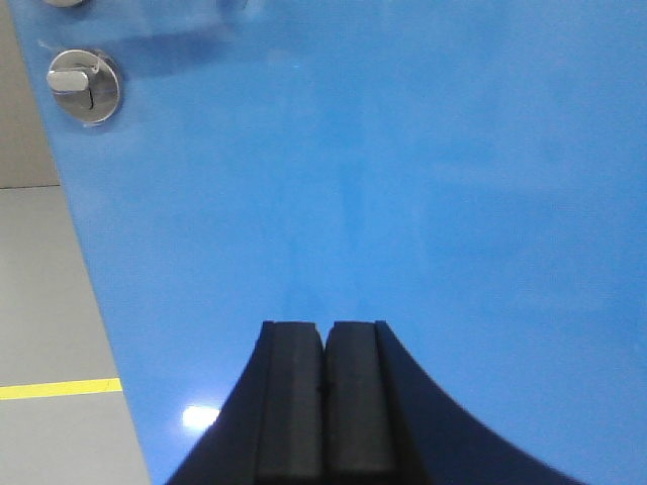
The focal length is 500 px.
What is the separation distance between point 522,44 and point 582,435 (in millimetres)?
422

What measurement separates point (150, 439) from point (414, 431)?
52.9cm

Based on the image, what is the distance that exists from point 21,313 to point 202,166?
68.49 inches

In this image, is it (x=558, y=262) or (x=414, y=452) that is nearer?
(x=414, y=452)

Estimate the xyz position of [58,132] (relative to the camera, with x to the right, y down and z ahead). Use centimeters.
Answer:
(-19.8, -7.1, 38.2)

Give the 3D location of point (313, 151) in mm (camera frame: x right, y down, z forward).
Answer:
(-6, -58, 388)

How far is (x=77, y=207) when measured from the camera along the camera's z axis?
0.41 metres

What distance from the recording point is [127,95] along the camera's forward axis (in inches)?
14.52

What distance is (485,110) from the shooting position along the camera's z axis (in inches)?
14.77

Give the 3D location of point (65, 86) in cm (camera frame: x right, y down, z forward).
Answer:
(-17.7, -9.7, 35.0)

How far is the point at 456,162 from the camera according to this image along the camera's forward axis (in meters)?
0.39

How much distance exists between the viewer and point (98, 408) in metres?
1.36

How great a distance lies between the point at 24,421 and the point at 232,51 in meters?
1.37

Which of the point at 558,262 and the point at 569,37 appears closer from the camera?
the point at 569,37

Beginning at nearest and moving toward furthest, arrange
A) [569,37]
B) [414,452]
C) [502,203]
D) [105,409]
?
[414,452]
[569,37]
[502,203]
[105,409]

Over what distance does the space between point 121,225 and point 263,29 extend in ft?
0.65

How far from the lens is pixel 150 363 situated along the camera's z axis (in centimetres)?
48.3

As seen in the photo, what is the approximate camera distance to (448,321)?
1.522 ft

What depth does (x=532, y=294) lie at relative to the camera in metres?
0.45

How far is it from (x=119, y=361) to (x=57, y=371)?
1.22 meters

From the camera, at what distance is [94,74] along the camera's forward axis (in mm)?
354

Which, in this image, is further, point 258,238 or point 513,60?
point 258,238

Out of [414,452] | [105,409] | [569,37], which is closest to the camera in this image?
[414,452]
